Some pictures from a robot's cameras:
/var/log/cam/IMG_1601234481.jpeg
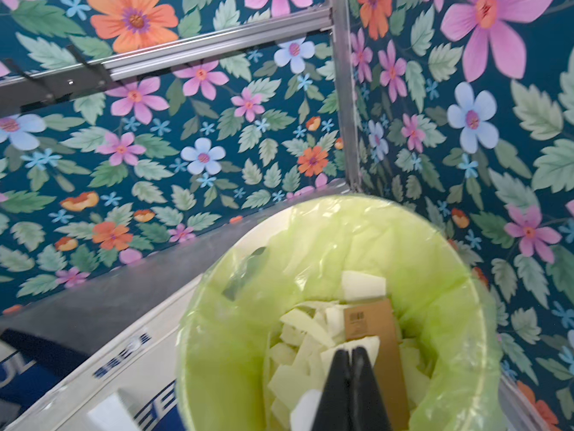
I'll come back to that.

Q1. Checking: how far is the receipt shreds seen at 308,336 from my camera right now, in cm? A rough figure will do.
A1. 31 cm

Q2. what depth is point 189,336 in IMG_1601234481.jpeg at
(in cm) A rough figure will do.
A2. 26 cm

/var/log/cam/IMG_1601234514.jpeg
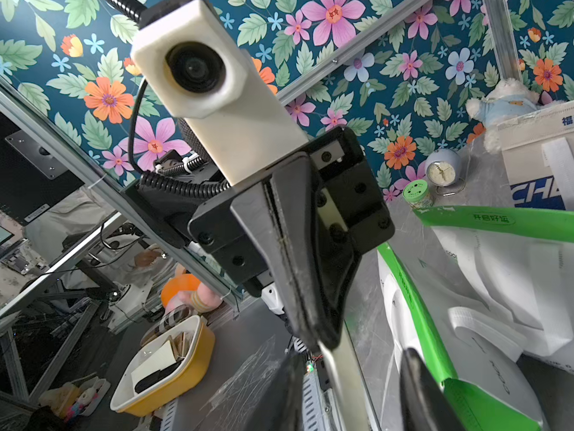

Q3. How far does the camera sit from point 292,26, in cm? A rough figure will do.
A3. 66 cm

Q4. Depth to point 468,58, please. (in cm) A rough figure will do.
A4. 69 cm

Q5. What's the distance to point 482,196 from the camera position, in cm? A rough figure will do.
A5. 60 cm

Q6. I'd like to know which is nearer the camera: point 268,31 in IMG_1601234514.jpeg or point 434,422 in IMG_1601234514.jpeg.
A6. point 434,422 in IMG_1601234514.jpeg

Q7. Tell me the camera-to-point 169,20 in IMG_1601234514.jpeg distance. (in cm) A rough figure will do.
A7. 12 cm

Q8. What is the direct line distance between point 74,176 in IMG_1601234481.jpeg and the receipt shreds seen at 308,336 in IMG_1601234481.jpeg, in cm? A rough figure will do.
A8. 57 cm

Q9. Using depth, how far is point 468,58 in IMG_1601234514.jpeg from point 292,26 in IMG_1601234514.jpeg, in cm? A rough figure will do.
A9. 48 cm

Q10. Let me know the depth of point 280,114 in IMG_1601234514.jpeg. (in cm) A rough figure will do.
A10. 15 cm

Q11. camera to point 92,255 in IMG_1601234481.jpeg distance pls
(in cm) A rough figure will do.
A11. 76 cm

